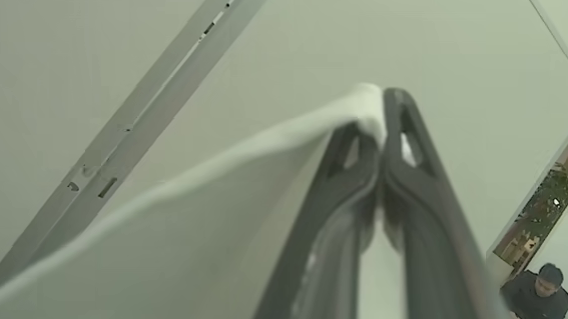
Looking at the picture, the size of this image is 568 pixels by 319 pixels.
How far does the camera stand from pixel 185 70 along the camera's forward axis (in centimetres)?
75.5

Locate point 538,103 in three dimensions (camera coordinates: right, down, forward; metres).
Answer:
(0.635, -0.134, 1.142)

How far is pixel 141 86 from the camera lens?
2.423ft

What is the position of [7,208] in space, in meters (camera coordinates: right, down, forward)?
(-0.373, 0.063, 0.741)

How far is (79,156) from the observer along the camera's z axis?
0.751 metres

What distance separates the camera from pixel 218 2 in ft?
2.372

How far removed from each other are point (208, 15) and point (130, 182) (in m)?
0.283

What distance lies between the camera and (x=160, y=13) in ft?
2.280

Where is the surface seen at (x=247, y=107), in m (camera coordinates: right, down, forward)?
(-0.057, -0.087, 0.825)

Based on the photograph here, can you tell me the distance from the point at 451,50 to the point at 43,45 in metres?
0.706

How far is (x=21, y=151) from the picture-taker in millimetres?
709

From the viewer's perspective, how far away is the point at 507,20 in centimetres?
96.1

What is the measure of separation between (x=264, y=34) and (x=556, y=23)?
0.713 meters

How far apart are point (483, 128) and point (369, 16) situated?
0.453 metres

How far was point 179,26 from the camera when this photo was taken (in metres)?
0.718

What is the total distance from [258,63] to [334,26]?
0.143 m

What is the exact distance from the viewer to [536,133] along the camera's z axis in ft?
3.924

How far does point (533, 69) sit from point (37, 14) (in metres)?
0.997
